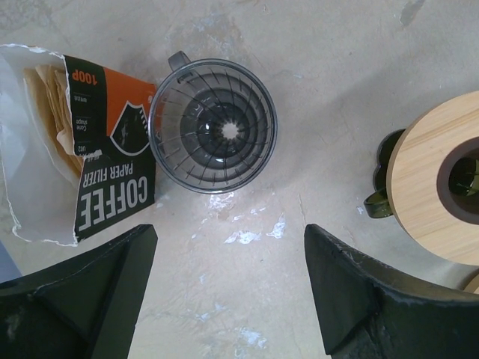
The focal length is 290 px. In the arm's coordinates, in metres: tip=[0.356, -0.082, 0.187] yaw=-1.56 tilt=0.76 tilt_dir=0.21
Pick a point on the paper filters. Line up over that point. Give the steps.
Paper filters: pixel (52, 112)
Going straight down, the gripper lands at: (262, 190)
Offset right in the image ≈ -0.149 m
Offset up in the image ≈ 0.071 m
Image right, in the arm's axes = (cos(yaw), sin(yaw)) = (cos(-1.56), sin(-1.56)) = (0.011, -1.000)
Image up, in the arm's axes = (-sin(yaw), cos(yaw)) = (1.000, 0.011)
Move = offset right · image right + offset up · image up = -0.149 · (0.011, -1.000) + 0.071 · (1.000, 0.011) = (0.069, 0.150) m
Goal = tip + move = (0.356, -0.082) + (0.069, 0.150) = (0.425, 0.068) m
Distance to move = √(0.069² + 0.150²) = 0.165 m
Lined up already (within 0.02 m)? 0.165 ≥ 0.02, so no
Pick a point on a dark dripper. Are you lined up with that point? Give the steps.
Dark dripper: pixel (213, 127)
Going straight down, the gripper lands at: (262, 190)
Offset right in the image ≈ -0.049 m
Offset up in the image ≈ 0.067 m
Image right, in the arm's axes = (cos(yaw), sin(yaw)) = (cos(-1.56), sin(-1.56)) = (0.011, -1.000)
Image up, in the arm's axes = (-sin(yaw), cos(yaw)) = (1.000, 0.011)
Move = offset right · image right + offset up · image up = -0.049 · (0.011, -1.000) + 0.067 · (1.000, 0.011) = (0.066, 0.050) m
Goal = tip + move = (0.356, -0.082) + (0.066, 0.050) = (0.422, -0.032) m
Distance to move = √(0.066² + 0.050²) = 0.083 m
Lined up (within 0.02 m)? 0.083 ≥ 0.02, so no
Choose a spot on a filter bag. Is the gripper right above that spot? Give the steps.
Filter bag: pixel (112, 179)
Going straight down, the gripper lands at: (262, 190)
Offset right in the image ≈ -0.120 m
Offset up in the image ≈ 0.017 m
Image right, in the arm's axes = (cos(yaw), sin(yaw)) = (cos(-1.56), sin(-1.56)) = (0.011, -1.000)
Image up, in the arm's axes = (-sin(yaw), cos(yaw)) = (1.000, 0.011)
Move = offset right · image right + offset up · image up = -0.120 · (0.011, -1.000) + 0.017 · (1.000, 0.011) = (0.016, 0.120) m
Goal = tip + move = (0.356, -0.082) + (0.016, 0.120) = (0.372, 0.038) m
Distance to move = √(0.016² + 0.120²) = 0.121 m
Lined up (within 0.02 m)? 0.121 ≥ 0.02, so no
